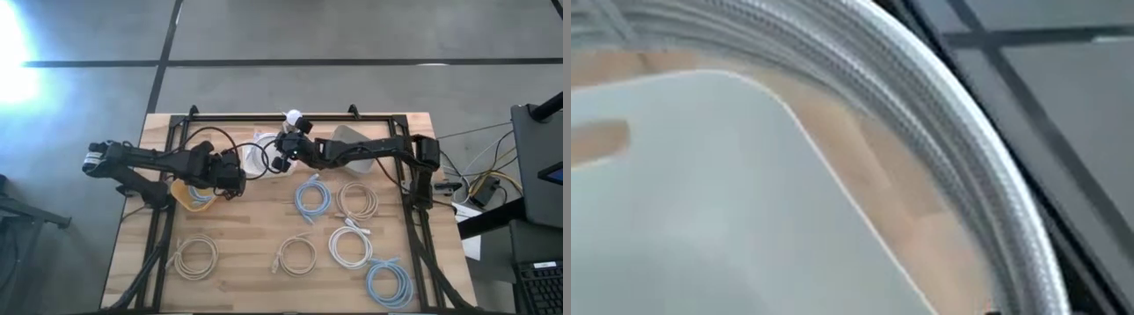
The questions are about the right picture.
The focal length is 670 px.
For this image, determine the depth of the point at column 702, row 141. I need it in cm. 22.4 centimetres or so.
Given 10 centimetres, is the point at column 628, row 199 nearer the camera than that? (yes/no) No.
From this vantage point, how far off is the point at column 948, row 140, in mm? Approximately 90 millimetres.
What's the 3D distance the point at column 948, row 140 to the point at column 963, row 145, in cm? I'd say 0.2 centimetres.
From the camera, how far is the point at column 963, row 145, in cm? Close to 8.8 centimetres.
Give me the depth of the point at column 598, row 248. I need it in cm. 24.1 centimetres from the camera.
